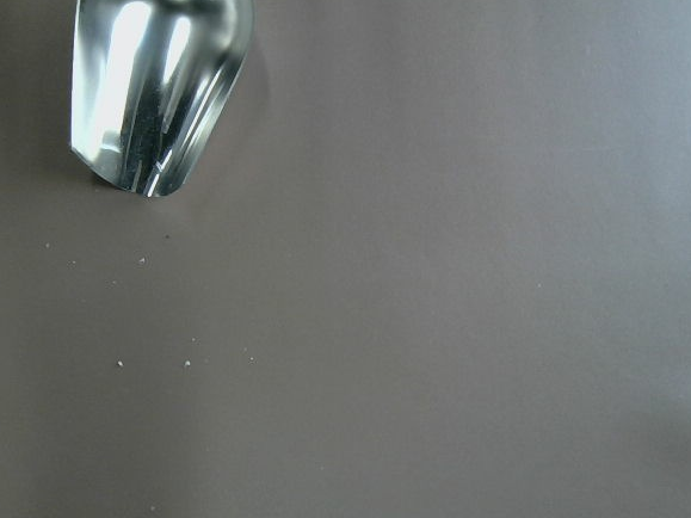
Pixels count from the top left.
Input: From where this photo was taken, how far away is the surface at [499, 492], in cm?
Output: 34.3
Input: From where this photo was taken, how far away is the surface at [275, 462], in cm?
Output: 33.4
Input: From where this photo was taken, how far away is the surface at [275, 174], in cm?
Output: 34.1
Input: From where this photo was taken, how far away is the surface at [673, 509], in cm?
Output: 35.0
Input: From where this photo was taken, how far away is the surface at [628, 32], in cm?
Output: 35.9
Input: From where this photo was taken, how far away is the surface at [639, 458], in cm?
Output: 34.9
